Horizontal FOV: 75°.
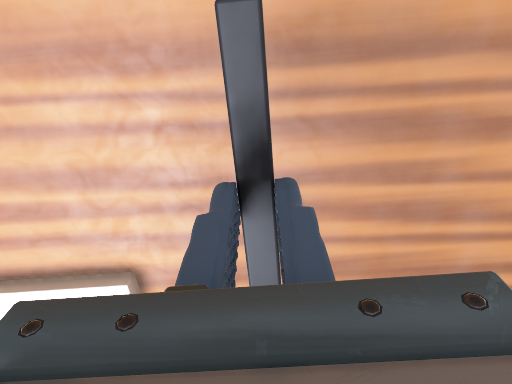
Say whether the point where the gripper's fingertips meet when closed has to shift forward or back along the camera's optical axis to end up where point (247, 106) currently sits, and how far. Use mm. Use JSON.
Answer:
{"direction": "back", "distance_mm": 23}

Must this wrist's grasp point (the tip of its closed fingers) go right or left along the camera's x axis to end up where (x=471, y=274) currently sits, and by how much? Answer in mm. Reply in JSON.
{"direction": "right", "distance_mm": 47}

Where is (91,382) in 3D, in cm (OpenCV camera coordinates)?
(-2.9, 3.3, 5.9)

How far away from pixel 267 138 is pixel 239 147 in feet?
0.043

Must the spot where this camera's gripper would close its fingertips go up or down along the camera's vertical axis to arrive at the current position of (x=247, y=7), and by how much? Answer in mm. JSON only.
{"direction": "up", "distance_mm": 71}

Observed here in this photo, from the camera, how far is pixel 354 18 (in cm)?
27.7

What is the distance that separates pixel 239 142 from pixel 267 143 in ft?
0.041

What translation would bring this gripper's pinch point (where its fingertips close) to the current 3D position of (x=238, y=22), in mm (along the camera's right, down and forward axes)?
(-7, -67, -37)

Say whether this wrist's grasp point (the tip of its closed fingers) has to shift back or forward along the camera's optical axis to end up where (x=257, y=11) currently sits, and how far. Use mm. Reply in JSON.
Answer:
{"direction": "back", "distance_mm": 39}

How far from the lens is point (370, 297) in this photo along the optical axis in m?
0.071

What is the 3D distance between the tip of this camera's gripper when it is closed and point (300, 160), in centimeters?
17.9

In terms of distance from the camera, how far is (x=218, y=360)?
0.060 meters

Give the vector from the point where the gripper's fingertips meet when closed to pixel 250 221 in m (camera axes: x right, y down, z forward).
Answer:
(-0.003, 0.012, 0.003)

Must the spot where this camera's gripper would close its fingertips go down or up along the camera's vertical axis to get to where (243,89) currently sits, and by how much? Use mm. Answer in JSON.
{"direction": "up", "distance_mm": 45}

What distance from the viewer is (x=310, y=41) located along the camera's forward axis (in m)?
0.285

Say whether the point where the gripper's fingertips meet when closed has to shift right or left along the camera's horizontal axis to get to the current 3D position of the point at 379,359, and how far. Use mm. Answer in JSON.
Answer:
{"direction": "right", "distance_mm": 21}

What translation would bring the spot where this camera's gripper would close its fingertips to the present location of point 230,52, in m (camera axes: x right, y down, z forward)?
(-0.010, -0.058, -0.032)

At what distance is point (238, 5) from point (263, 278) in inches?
5.17

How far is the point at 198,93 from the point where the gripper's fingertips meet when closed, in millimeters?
176

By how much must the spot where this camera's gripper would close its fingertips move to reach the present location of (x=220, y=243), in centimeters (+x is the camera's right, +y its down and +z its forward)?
(-1.3, 1.5, -4.9)
